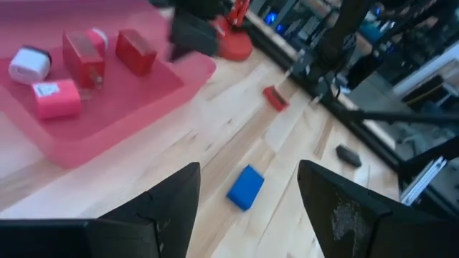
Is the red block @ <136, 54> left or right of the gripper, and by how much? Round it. 16 cm left.
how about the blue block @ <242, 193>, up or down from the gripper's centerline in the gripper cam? Down.
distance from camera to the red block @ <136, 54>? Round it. 35 cm.
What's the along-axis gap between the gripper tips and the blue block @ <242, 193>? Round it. 18 cm.
